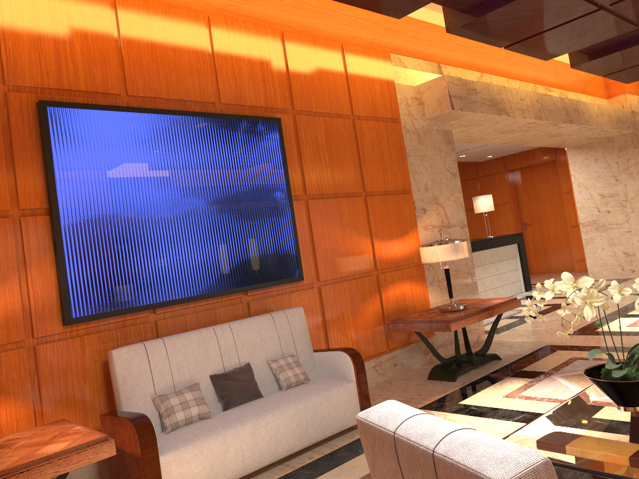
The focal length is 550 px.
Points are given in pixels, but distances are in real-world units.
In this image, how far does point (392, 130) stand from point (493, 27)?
1436 mm

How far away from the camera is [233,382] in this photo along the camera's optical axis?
380 centimetres

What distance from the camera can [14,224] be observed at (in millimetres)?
3420

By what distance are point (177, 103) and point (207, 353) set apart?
6.34 ft

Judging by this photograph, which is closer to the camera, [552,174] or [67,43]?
[67,43]

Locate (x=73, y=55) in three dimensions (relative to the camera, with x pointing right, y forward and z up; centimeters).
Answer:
(-169, 380, 111)

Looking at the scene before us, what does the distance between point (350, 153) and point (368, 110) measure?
23.7 inches

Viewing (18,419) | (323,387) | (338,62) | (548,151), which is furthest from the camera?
(548,151)

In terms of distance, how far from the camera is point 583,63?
7226mm

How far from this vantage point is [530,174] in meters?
13.8

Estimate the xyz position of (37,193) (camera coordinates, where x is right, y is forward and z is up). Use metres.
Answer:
(-1.79, 3.52, 0.15)

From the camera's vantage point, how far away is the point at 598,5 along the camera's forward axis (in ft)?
17.5

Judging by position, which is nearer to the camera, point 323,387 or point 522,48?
point 323,387

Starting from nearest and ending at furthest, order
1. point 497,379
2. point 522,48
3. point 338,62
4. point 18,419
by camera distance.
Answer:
point 18,419
point 497,379
point 338,62
point 522,48

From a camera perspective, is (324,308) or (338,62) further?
(338,62)

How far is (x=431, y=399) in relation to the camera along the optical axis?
462 centimetres

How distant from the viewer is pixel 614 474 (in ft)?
5.97

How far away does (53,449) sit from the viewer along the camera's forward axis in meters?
2.66

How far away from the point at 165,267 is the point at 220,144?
1102 mm

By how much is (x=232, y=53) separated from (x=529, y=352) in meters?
4.19

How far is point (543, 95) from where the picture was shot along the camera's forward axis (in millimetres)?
8058

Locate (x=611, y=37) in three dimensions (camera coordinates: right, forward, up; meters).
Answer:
(3.50, 6.62, 2.15)

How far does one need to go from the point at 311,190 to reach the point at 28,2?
104 inches
